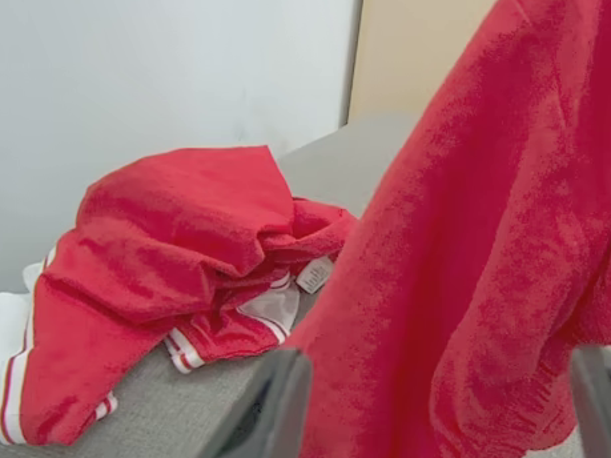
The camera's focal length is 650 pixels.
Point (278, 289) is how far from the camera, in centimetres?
about 48.7 centimetres
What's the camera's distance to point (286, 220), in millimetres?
about 442 millimetres
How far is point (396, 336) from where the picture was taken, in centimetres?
about 21.3 centimetres
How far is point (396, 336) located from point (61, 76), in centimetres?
about 73.1 centimetres
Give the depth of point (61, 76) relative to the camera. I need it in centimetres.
about 84.1 centimetres
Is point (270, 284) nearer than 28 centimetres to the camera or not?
nope
